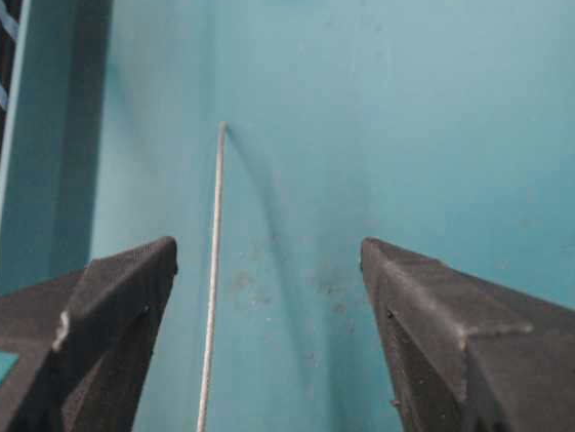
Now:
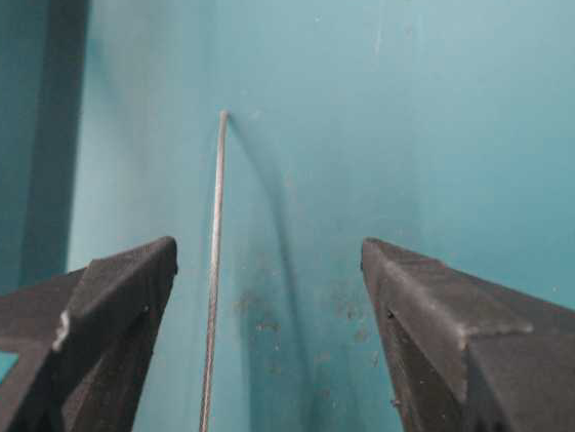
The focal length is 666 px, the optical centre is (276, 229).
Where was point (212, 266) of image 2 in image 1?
[213, 252]
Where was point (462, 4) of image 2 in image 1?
[425, 34]
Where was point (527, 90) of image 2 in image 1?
[479, 105]
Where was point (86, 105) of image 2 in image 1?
[106, 119]
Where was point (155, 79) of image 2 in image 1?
[164, 97]
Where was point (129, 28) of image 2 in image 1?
[143, 55]
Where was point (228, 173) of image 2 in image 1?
[226, 175]
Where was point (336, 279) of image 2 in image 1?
[318, 263]
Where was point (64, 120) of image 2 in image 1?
[87, 132]
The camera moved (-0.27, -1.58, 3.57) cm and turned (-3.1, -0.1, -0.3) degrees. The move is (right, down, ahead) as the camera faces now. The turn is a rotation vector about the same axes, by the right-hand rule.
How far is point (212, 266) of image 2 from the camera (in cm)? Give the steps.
In image 1: (213, 252)
Lens distortion: small
With the camera's turn undone = (213, 252) rotated by (3.1, 0.1, 0.3) degrees = (214, 216)
Parallax in y = 216 - 266 = -50 px
Pixels from centre = 216 - 229 = -13 px
Depth = (focal length * move down - pixels from centre * move ahead) / parallax = (666 * (-1.58) - (-13) * 3.57) / (-50) = (-1052.28 - (-46.41)) / (-50) = -1005.87 / (-50) = 20.1 cm
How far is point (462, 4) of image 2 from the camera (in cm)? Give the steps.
In image 1: (425, 34)
Lens distortion: small
With the camera's turn undone = (425, 34) rotated by (3.1, 0.1, 0.3) degrees = (430, -5)
Parallax in x = 430 - 462 = -32 px
Pixels from centre = 430 - 276 = 154 px
Depth = (focal length * move right - pixels from centre * move ahead) / parallax = (666 * (-0.27) - 154 * 3.57) / (-32) = (-179.82 - 549.78) / (-32) = -729.6 / (-32) = 22.8 cm
